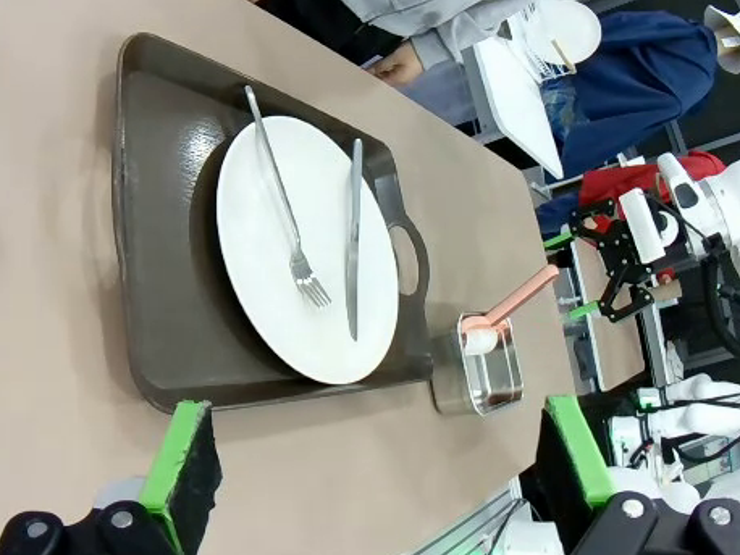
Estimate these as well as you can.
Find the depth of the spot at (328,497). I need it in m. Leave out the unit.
0.495
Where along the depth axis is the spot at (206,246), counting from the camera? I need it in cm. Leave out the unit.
44.6
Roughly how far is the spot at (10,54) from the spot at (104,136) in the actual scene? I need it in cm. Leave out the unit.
9.4
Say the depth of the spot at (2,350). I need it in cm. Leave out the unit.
29.1
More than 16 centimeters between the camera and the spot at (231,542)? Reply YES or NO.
YES
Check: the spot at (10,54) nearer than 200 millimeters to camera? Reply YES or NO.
NO
